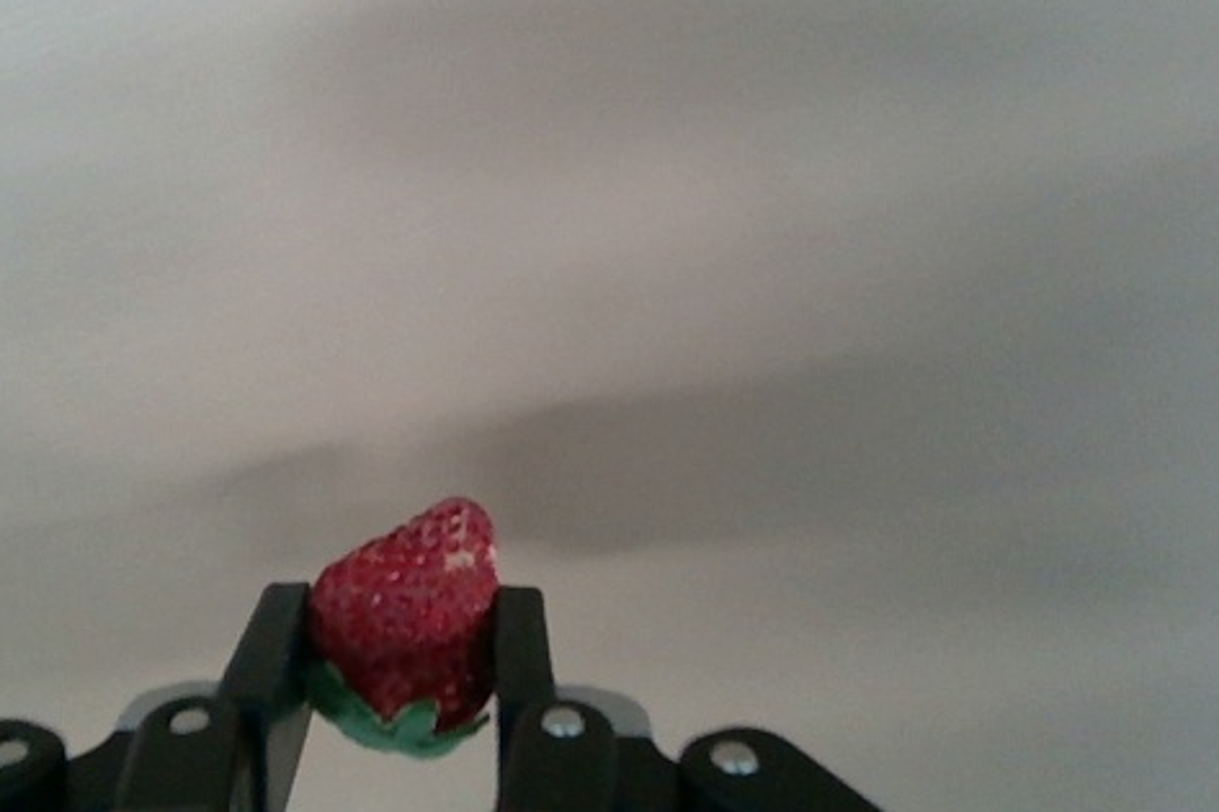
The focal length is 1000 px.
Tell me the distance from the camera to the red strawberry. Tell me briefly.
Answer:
Approximately 14 centimetres.
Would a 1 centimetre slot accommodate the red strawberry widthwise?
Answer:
nope
